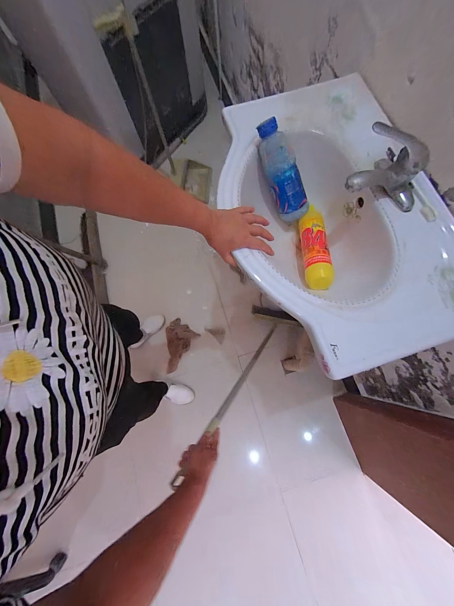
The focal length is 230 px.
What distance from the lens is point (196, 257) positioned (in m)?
1.357

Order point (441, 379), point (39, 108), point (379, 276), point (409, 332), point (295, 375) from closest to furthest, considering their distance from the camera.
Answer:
point (39, 108)
point (409, 332)
point (379, 276)
point (441, 379)
point (295, 375)

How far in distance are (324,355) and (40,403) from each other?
0.386 m

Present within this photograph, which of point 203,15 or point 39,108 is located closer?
point 39,108

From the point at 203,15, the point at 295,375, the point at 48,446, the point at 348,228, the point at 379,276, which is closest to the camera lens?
the point at 48,446

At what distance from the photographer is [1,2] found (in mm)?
1000

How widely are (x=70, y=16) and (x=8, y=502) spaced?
1.694 meters

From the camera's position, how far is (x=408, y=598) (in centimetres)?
77.3

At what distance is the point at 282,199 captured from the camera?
555 millimetres

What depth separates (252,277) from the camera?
42.7 cm

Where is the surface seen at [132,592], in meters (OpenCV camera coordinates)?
(-0.104, 0.317, 0.250)

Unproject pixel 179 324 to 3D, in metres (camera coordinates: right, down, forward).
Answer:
(-0.268, 0.121, 1.278)

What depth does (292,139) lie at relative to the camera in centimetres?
53.6

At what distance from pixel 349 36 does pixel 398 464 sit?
1610 mm

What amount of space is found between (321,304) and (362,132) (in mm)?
409

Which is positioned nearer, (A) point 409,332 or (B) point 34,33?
(A) point 409,332

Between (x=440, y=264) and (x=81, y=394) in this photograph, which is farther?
(x=440, y=264)

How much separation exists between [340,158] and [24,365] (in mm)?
668

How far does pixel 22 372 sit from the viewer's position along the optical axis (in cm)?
17.4

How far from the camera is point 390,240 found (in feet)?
1.492

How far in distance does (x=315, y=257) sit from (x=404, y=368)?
546mm

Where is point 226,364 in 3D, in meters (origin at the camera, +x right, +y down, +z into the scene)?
(-0.001, 0.333, 1.229)

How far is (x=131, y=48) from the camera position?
39.58 inches
